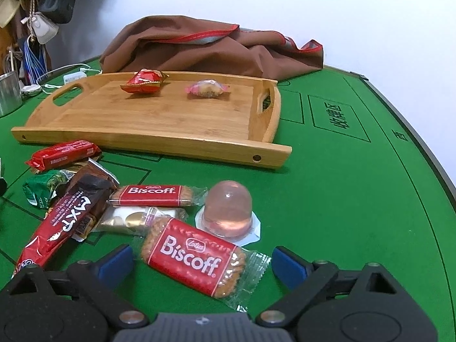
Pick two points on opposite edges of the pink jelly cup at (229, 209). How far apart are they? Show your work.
True size ~ 3.6 cm
Opposite edges: (205, 200), (252, 219)
Size in the image = sqrt((252 - 205)**2 + (219 - 200)**2) = 51 px
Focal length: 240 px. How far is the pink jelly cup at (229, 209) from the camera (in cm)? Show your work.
Distance = focal length * true size / size in the image = 240 * 3.6 / 51 = 16.9 cm
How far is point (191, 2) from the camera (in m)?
0.696
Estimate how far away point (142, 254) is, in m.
0.152
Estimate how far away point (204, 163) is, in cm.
24.2
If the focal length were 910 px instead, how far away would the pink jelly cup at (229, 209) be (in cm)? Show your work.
Distance = focal length * true size / size in the image = 910 * 3.6 / 51 = 64.2 cm
